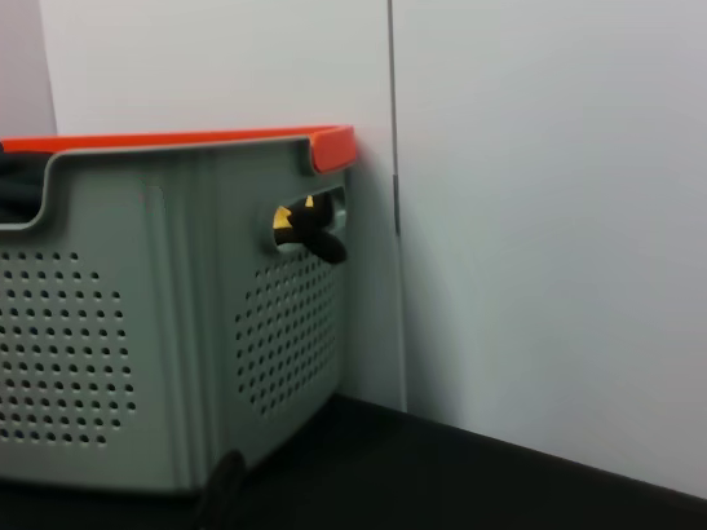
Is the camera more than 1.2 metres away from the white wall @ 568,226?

No

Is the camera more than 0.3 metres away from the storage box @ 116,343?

Yes

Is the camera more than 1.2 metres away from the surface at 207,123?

No

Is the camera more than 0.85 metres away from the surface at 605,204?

No

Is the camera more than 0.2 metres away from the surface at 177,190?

Yes

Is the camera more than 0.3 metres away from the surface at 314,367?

Yes

